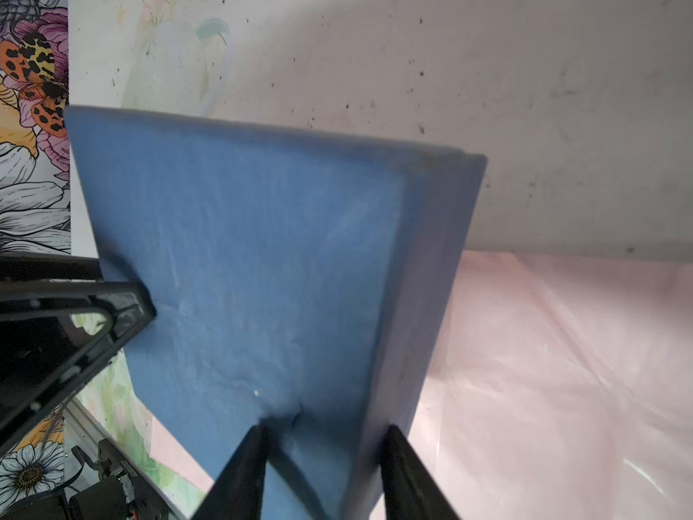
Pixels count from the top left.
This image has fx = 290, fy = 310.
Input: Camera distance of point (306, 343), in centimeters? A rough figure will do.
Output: 7 cm
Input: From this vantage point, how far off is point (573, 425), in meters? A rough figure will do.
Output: 0.15 m
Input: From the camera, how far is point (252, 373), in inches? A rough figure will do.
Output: 3 in
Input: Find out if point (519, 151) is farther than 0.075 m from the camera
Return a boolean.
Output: True
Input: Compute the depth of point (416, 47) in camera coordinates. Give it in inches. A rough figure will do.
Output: 7 in
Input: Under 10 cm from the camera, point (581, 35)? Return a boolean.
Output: False
